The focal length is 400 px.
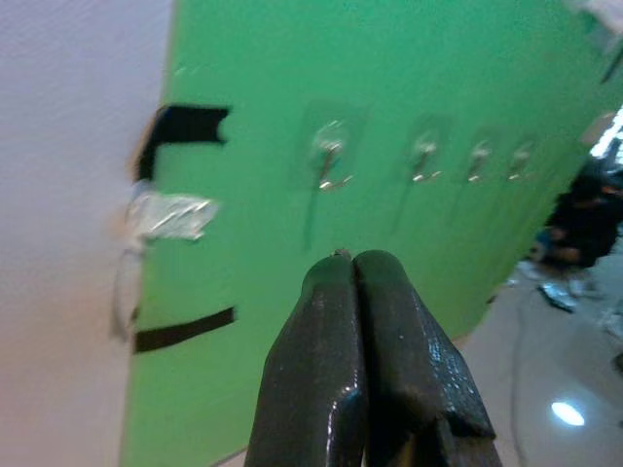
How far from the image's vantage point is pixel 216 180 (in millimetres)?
200

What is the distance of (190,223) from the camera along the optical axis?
203 millimetres

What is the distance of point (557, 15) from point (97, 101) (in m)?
0.355

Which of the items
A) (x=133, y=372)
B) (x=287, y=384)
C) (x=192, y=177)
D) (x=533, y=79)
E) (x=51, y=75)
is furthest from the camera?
(x=533, y=79)

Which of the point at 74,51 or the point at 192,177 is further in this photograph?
the point at 192,177

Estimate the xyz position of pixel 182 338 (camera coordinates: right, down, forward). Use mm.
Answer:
(-83, 65, 248)

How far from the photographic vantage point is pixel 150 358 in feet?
0.787

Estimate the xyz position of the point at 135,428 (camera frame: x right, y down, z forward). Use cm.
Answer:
(-12.1, 13.1, 26.7)

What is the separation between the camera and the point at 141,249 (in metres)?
0.195

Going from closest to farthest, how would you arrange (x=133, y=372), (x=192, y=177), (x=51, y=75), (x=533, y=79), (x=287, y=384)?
(x=287, y=384) → (x=51, y=75) → (x=192, y=177) → (x=133, y=372) → (x=533, y=79)

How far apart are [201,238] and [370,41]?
0.465 feet

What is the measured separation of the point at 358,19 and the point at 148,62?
0.360ft

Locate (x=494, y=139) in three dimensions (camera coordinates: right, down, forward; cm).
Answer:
(17.2, -9.1, 37.8)

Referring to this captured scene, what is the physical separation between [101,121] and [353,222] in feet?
0.608

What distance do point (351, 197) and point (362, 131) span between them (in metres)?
0.049

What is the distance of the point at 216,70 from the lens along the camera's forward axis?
0.171 meters

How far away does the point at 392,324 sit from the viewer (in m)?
0.066

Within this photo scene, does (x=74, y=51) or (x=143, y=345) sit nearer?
(x=74, y=51)

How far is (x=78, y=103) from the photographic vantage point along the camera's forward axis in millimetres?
151

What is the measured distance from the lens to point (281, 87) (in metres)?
0.196

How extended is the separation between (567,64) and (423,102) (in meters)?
0.215

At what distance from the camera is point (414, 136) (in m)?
0.291

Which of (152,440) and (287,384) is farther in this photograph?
(152,440)
